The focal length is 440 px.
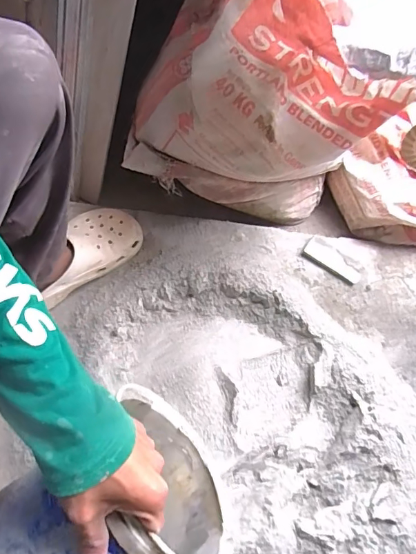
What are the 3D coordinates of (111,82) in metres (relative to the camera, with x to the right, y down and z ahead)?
(-0.157, -0.312, 0.695)

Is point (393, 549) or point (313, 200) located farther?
point (313, 200)

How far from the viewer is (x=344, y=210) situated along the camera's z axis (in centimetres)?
82.6

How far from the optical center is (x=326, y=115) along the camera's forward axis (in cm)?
55.8

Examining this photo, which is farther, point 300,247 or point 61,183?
point 300,247

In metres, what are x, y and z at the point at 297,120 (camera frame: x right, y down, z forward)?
(0.110, -0.198, 0.572)

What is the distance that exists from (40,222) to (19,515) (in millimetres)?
291

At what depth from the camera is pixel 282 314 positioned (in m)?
0.722

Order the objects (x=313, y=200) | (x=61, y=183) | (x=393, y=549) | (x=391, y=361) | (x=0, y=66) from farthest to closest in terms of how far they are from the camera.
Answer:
(x=313, y=200) → (x=391, y=361) → (x=393, y=549) → (x=61, y=183) → (x=0, y=66)

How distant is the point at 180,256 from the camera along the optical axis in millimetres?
755

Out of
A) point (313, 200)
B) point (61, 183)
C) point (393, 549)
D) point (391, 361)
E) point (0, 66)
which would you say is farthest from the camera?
point (313, 200)

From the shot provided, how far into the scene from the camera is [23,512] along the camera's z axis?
1.254ft

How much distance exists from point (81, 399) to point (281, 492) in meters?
0.422

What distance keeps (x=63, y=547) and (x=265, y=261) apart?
54.9 centimetres

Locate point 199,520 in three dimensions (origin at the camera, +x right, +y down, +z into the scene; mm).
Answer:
(-12, 256, 469)

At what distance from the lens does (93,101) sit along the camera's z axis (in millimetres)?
706

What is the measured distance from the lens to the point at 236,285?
71.7cm

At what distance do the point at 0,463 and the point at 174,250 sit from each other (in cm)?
42.9

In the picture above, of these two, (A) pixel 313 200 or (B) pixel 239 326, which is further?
(A) pixel 313 200

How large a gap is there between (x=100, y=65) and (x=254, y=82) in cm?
25.9

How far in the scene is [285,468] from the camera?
2.136ft

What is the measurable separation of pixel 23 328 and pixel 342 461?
517 mm

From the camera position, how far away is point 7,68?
0.304 meters
